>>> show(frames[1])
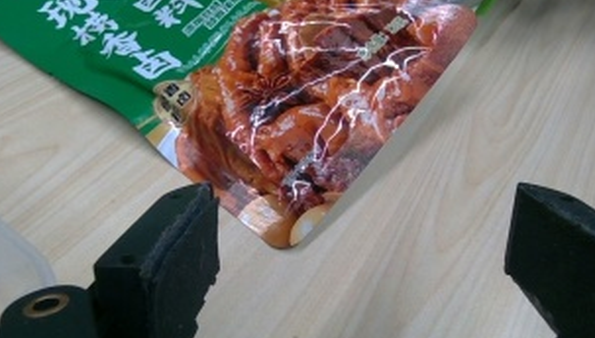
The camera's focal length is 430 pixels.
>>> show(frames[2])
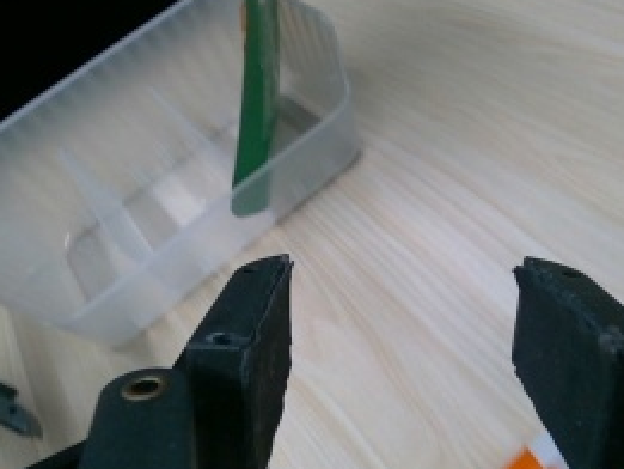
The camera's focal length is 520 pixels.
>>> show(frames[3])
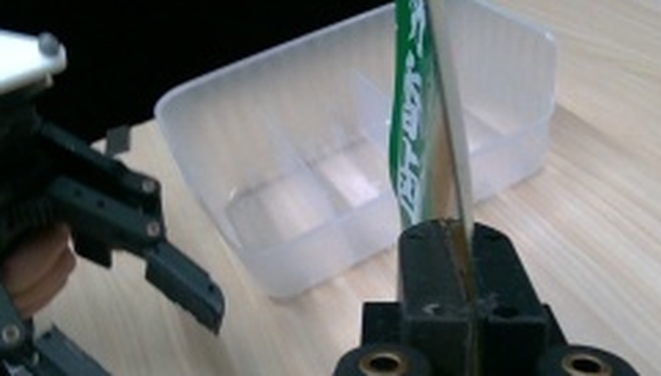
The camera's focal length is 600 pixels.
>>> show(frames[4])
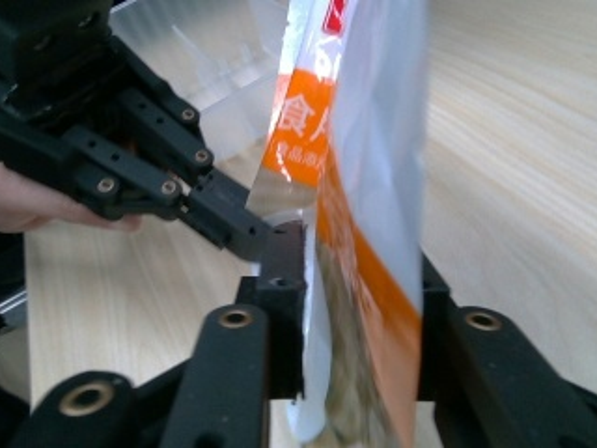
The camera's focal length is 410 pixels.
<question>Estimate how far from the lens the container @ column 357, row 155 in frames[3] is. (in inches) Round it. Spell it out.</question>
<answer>eighteen inches</answer>
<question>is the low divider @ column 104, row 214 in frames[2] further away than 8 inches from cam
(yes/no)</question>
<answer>yes</answer>
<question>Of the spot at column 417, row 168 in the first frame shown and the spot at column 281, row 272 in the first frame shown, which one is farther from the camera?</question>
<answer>the spot at column 417, row 168 in the first frame shown</answer>
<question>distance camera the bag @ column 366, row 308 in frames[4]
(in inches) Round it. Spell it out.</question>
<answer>three inches</answer>
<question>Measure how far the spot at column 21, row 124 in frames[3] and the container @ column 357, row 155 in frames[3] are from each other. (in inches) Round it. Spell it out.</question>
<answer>eleven inches</answer>
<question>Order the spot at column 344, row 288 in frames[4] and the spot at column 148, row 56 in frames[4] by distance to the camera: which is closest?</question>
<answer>the spot at column 344, row 288 in frames[4]</answer>
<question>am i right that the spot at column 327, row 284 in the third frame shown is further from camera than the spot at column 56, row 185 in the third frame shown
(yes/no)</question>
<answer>yes</answer>
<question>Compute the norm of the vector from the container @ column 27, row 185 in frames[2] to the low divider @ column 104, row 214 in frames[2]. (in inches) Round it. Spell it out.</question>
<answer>two inches</answer>
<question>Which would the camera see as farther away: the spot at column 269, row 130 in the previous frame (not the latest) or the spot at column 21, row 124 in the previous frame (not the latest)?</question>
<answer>the spot at column 269, row 130 in the previous frame (not the latest)</answer>
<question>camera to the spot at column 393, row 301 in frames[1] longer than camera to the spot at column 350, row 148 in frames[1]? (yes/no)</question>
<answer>no</answer>
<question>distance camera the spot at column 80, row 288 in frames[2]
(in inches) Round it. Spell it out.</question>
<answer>fifteen inches</answer>
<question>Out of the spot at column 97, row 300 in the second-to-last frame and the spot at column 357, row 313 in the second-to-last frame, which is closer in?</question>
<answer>the spot at column 357, row 313 in the second-to-last frame</answer>
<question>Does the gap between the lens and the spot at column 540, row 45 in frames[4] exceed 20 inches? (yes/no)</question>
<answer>no</answer>
